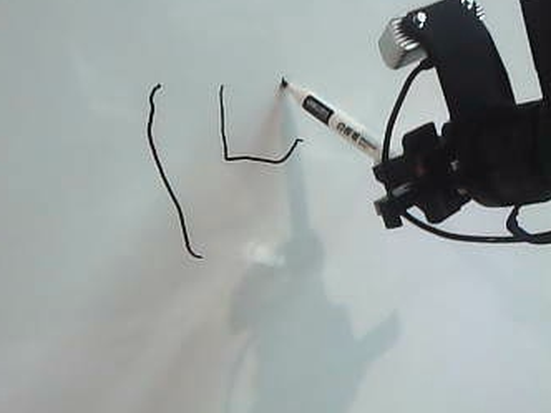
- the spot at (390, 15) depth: 632 mm
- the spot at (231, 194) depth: 594 mm
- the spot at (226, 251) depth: 599 mm
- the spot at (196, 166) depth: 578 mm
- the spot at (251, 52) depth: 583 mm
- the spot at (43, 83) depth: 526 mm
